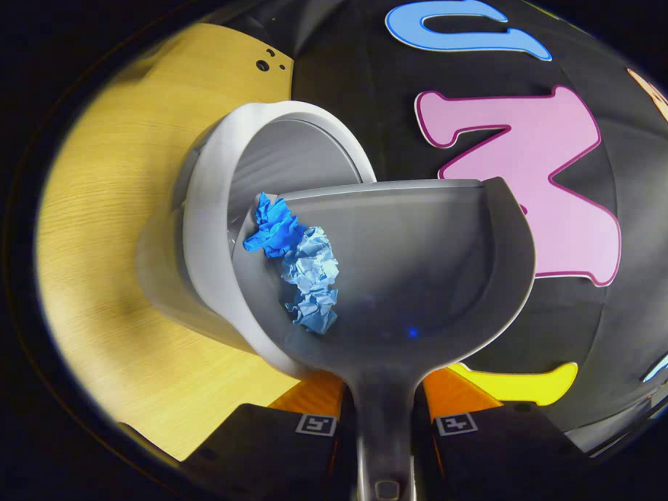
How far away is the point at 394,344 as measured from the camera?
13.8cm

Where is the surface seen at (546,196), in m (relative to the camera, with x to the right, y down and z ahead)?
(0.275, -0.086, 0.205)

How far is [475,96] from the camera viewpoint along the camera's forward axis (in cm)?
23.1

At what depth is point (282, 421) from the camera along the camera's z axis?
0.205 feet

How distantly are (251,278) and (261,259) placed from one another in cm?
2.4

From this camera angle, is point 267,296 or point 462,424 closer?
point 462,424

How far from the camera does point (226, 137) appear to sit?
0.08 meters

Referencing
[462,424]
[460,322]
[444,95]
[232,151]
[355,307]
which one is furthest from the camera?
[444,95]

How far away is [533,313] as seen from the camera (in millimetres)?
231

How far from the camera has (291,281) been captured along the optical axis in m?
0.17

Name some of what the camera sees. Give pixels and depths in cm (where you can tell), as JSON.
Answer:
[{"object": "grey dustpan", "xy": [415, 278], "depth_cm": 15.8}, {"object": "desktop", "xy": [108, 206]}, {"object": "white garbage bin", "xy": [211, 206]}]

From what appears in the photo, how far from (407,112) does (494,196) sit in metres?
0.26

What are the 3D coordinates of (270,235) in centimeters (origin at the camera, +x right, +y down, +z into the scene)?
(-5.3, -1.4, 18.8)

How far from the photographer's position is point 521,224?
0.12m

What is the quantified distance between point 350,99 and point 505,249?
0.41 meters

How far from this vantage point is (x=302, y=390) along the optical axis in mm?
95

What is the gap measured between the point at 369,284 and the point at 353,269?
18mm

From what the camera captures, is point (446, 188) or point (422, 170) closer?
point (446, 188)
